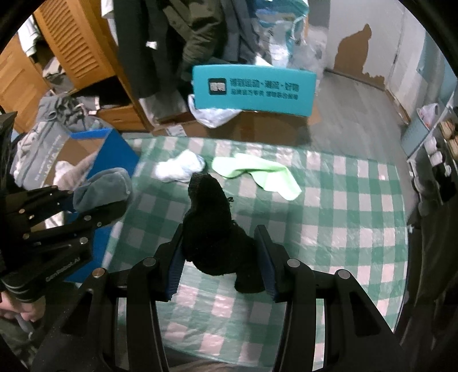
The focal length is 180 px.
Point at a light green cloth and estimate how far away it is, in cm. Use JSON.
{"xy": [258, 172], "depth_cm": 30.2}
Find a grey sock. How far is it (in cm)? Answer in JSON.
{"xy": [103, 189], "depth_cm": 13.1}
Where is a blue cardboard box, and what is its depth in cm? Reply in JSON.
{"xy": [114, 154], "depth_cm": 29.9}
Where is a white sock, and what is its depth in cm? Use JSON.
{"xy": [180, 167], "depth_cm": 29.8}
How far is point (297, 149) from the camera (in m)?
0.313
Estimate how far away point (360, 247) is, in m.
0.230
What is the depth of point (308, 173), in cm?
30.3
